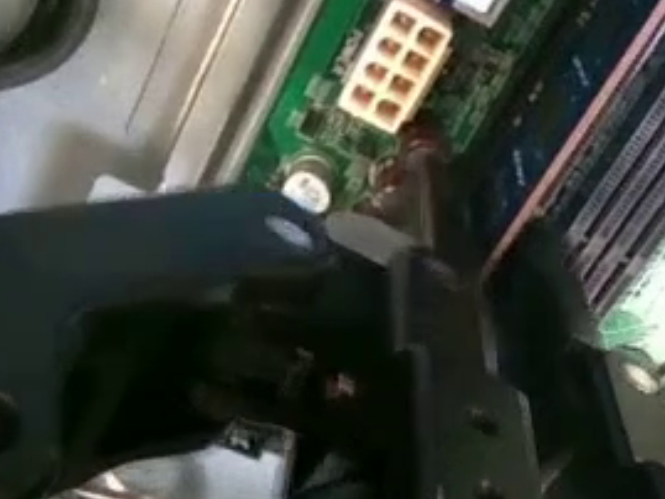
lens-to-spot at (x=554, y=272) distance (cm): 14
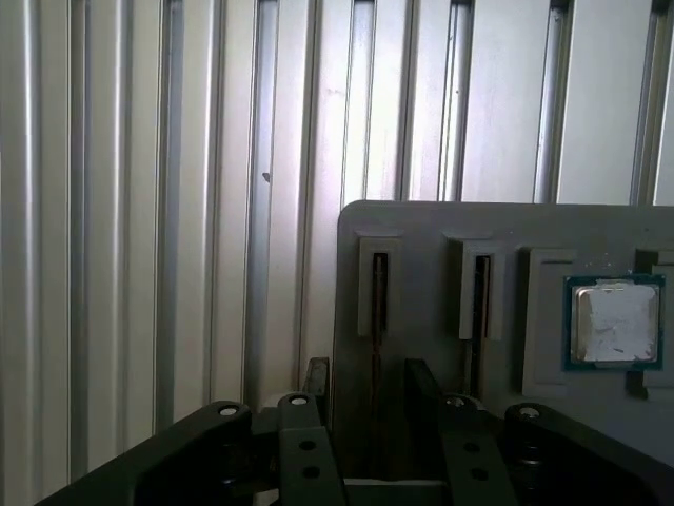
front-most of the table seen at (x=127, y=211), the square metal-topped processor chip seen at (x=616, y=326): square metal-topped processor chip
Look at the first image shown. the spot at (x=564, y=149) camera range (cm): 12
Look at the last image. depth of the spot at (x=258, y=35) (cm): 17
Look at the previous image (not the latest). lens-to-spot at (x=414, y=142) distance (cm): 15
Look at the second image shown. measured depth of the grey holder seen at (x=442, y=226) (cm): 16
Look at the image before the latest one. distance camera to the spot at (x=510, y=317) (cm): 13
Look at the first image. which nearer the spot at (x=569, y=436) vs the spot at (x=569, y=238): spot at (x=569, y=436)
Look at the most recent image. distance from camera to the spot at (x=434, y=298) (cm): 17
